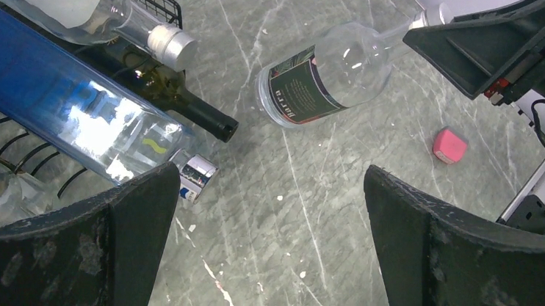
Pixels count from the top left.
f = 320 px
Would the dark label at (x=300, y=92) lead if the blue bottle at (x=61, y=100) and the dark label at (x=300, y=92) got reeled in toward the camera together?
no

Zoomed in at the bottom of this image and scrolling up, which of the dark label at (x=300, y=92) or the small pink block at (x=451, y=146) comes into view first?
the small pink block

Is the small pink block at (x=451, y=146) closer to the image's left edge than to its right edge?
no

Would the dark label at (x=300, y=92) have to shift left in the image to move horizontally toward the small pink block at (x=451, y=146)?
no

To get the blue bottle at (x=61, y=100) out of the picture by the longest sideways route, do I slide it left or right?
right

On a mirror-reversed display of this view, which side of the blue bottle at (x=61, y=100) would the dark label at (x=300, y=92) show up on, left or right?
left

